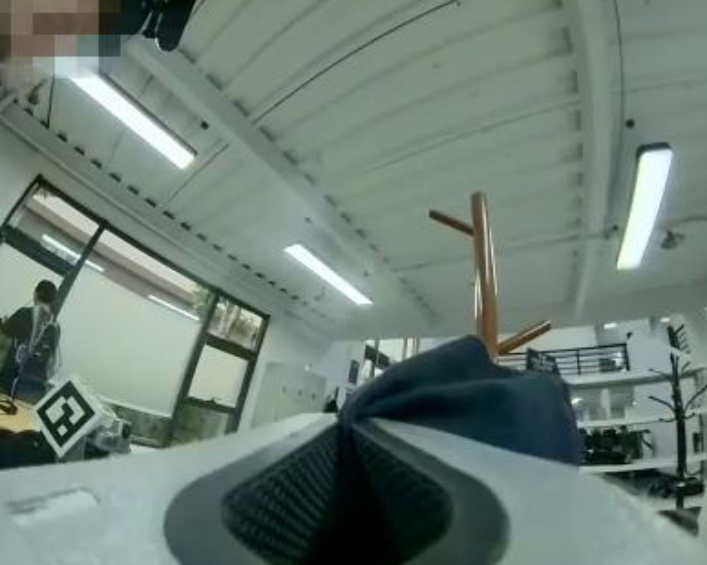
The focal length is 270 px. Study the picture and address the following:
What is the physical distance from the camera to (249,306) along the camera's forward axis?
12.794 ft

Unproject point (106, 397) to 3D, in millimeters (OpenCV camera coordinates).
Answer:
(-2667, 1266, 2277)

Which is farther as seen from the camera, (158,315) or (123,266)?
(158,315)

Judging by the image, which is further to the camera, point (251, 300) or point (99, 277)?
point (251, 300)

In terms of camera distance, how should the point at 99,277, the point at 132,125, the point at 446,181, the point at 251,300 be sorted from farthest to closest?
the point at 251,300
the point at 99,277
the point at 446,181
the point at 132,125

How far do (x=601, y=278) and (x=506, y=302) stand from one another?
45.91 inches

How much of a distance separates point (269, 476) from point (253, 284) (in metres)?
3.879

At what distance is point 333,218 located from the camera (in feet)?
7.440

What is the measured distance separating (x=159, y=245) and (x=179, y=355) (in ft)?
4.521

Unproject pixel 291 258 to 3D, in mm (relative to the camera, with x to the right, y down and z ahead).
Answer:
(-735, -280, 3208)

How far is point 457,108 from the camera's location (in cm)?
136.1

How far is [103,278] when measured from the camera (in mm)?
2406

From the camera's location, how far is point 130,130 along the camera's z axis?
1.723m

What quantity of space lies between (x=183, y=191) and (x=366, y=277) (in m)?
2.183

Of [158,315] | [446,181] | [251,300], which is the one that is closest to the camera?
[446,181]

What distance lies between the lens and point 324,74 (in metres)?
1.308

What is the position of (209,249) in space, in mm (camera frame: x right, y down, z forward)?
(-1813, -408, 3216)

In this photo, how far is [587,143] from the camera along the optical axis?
1233mm

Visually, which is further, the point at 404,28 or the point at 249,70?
the point at 249,70

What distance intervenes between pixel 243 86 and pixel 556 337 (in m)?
8.873

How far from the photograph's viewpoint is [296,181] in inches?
76.49

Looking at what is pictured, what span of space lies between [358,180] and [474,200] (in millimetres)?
1622

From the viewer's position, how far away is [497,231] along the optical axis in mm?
2187
